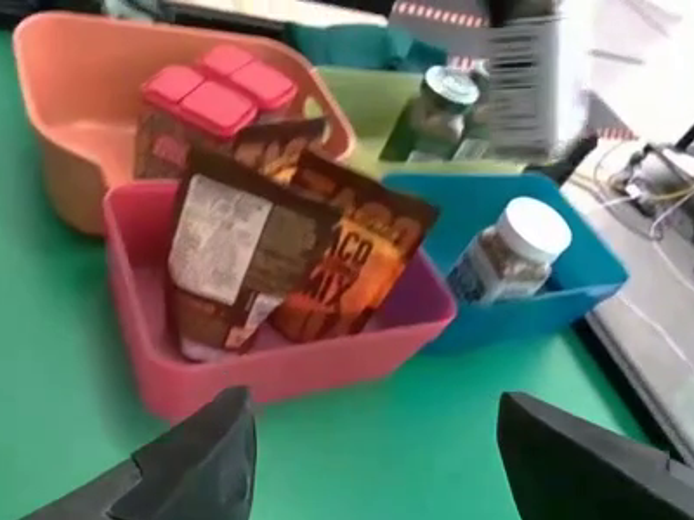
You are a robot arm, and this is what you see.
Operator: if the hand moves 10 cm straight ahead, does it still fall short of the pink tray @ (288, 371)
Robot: yes
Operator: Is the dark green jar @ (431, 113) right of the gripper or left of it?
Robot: right
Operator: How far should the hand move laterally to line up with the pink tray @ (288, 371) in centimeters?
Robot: left 3.4 cm
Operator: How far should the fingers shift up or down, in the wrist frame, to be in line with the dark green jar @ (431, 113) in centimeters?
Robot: up 5.0 cm
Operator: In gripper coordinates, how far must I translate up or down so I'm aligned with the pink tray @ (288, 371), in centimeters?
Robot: down 7.7 cm
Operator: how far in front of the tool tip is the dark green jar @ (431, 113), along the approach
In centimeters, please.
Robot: 37.3 cm
